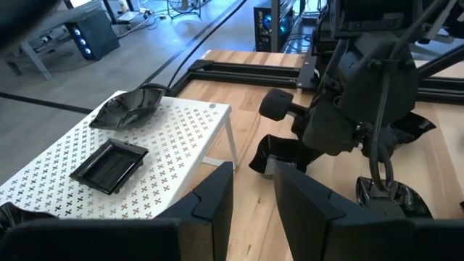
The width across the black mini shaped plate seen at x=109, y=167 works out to 6.1 cm.
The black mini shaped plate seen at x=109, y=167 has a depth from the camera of 26.5 cm.
